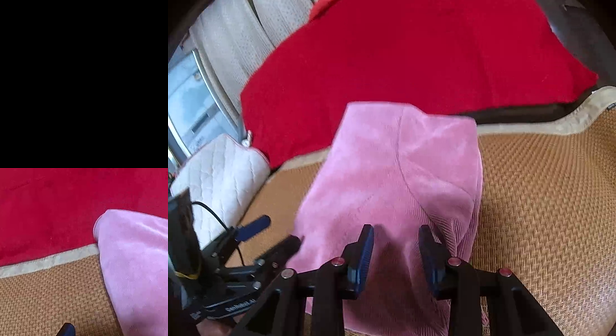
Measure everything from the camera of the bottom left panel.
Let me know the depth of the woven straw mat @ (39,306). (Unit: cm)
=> I'd say 26.5 centimetres.
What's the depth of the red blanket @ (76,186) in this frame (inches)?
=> The red blanket @ (76,186) sits about 17.0 inches away.
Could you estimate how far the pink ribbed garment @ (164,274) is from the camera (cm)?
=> Approximately 15.6 centimetres.
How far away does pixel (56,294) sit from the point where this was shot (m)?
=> Around 0.278 metres.
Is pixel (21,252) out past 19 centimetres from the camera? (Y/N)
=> Y.
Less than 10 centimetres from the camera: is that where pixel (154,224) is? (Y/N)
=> N.
